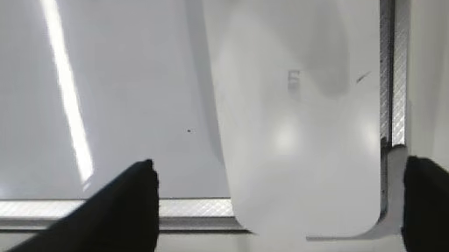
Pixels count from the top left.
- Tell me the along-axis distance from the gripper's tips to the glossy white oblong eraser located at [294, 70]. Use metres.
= 0.050
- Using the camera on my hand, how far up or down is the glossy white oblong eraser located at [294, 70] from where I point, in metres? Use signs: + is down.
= -0.016
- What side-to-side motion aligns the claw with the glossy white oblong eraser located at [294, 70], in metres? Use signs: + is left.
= -0.007
